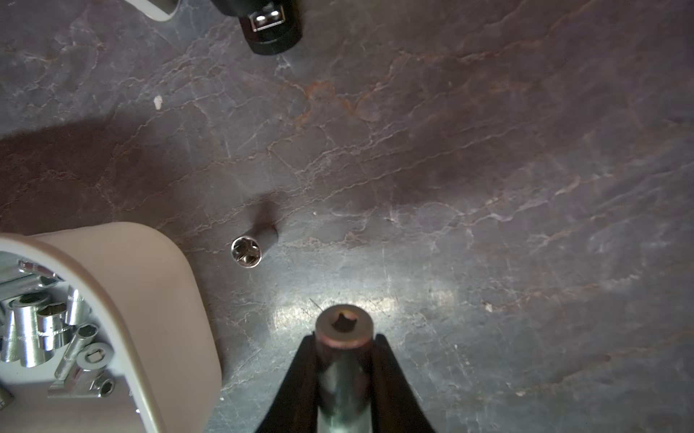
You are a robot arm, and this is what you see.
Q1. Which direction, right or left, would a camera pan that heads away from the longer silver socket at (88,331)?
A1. right

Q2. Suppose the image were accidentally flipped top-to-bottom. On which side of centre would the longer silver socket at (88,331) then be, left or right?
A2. left

